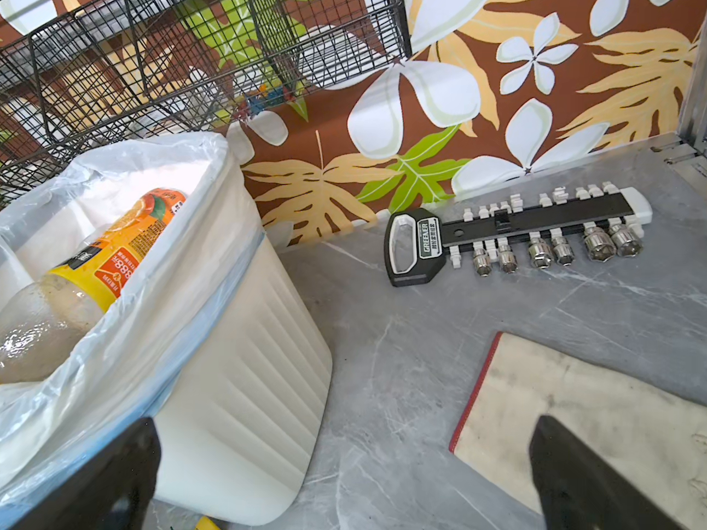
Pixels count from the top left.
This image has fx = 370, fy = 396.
What move in the plane perpendicular to the gripper's axis makes the tool tip face the glove located at [640, 447] head-on? Round it.
=> That's 24 cm to the right and 19 cm down.
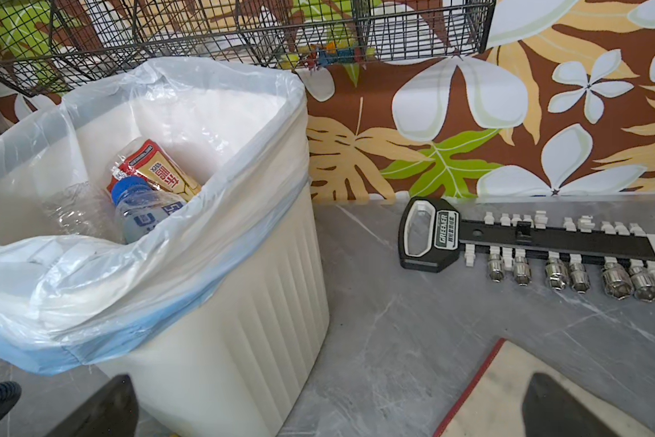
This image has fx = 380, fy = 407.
What move in the plane perpendicular to the gripper's axis makes the tool tip face the beige glove located at [489, 417] head-on? Round it.
=> That's 16 cm to the right and 27 cm down.
